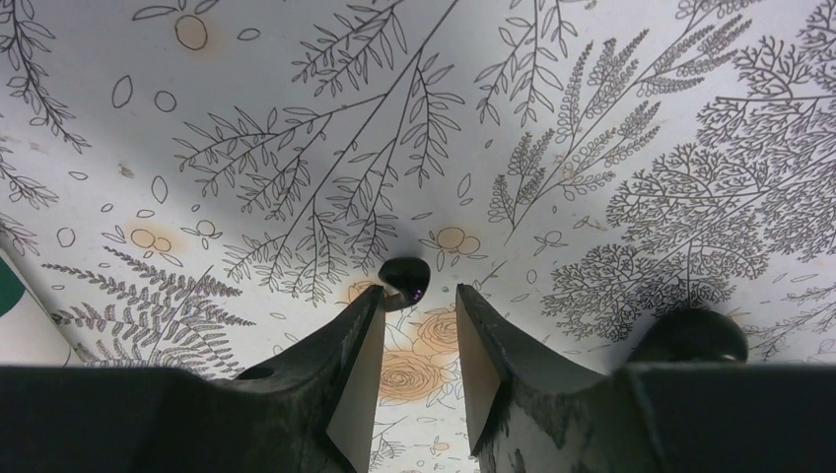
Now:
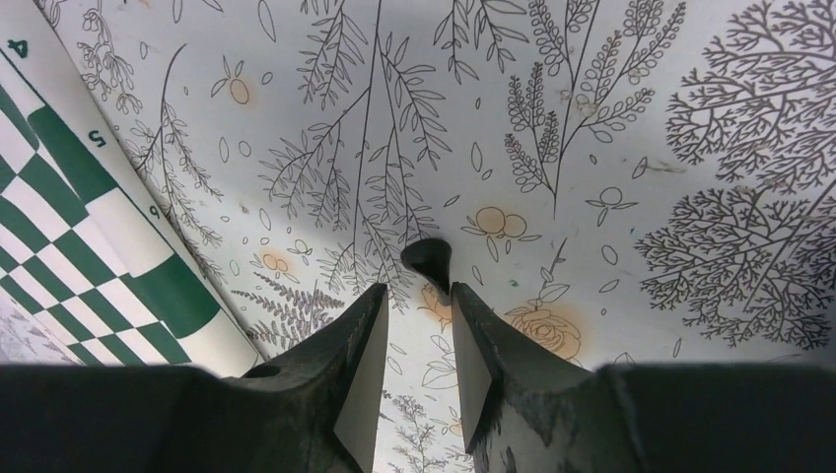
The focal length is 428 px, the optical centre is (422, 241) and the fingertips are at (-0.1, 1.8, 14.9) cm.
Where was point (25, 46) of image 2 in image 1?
out of view
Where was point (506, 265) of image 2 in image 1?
[445, 275]
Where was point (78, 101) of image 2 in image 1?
out of view
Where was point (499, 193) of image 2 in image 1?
[469, 218]
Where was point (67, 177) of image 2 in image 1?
out of view
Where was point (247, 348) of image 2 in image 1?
[53, 334]
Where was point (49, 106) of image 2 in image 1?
out of view
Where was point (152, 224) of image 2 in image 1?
out of view
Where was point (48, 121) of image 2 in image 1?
out of view
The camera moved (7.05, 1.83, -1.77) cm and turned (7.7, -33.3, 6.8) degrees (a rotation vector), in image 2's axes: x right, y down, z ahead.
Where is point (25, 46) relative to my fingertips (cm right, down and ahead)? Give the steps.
In image 1: out of view, so can't triangulate
Estimated depth ≈ 15.8 cm
Right of the camera ≈ -14.8 cm
Down from the camera ≈ -7.3 cm
Offset = (right, down, depth) - fingertips = (-14.8, -7.3, 15.8) - (-0.1, 1.8, 14.9) = (-14.7, -9.1, 0.9) cm
Would closing now pinch that exact spot? no
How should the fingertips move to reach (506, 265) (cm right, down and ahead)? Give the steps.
In image 1: (445, 275)
Lens distortion: small
With the camera's turn undone = (445, 275) rotated by (-7.7, 33.3, -6.8) degrees = (751, 330)
Shift in x = 751 - 506 = 245 px
Pixels from centre = 751 - 422 = 329 px
Depth = (focal length × move right - pixels from centre × move ahead) / shift = (428 × 7.05 - 329 × (-1.77)) / 245 = (3017.4 - (-582.33)) / 245 = 3599.73 / 245 = 14.7 cm
Right of the camera = (x - centre x) × depth / focal length = (506 - 422) × 14.7 / 428 = 2.9 cm
Down from the camera = (y - centre y) × depth / focal length = (265 - 241) × 14.7 / 428 = 0.8 cm
Offset = (right, down, depth) - fingertips = (2.9, 0.8, 14.7) - (-0.1, 1.8, 14.9) = (3.0, -1.0, -0.2) cm
Would closing now pinch that exact spot? maybe
